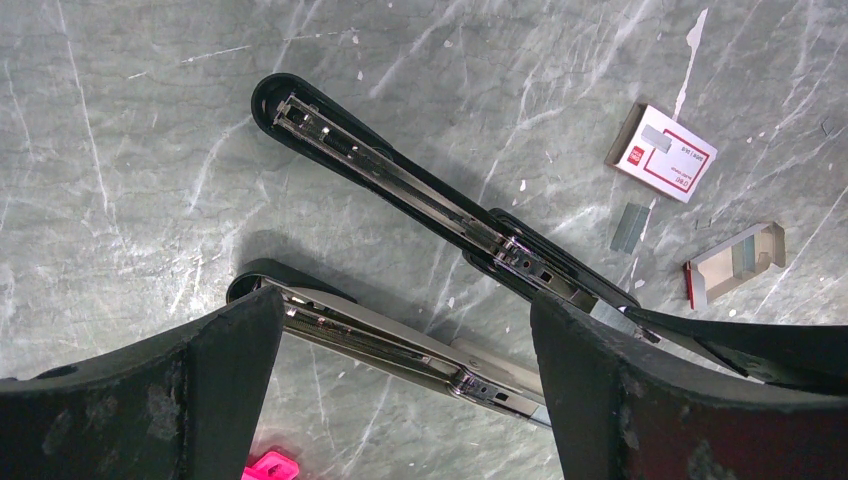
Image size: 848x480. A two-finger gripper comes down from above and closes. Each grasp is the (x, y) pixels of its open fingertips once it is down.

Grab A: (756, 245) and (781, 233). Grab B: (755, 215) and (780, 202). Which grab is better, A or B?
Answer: A

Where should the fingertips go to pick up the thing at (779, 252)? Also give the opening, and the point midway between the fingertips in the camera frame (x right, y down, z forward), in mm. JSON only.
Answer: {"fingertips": [[746, 240], [791, 212]], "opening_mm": 43, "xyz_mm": [262, -12, 323]}

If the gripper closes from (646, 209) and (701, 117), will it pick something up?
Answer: Yes

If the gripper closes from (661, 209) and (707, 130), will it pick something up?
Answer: Yes

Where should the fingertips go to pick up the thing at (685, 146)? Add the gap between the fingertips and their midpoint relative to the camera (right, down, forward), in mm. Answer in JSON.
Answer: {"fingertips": [[633, 198], [682, 109]], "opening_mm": 61, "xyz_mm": [148, -55, 271]}

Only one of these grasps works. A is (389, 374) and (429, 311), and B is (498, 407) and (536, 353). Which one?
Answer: A

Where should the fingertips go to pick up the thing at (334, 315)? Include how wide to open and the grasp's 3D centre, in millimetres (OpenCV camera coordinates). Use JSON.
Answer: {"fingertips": [[417, 393], [463, 316]], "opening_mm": 60, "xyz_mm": [11, 71, 271]}

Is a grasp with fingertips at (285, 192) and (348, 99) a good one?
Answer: No

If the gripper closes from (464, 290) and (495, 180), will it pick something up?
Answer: Yes

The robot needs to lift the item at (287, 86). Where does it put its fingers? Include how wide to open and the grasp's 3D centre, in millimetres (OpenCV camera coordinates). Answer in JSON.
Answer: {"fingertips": [[442, 269], [492, 189]], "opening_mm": 54, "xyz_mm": [25, -7, 246]}

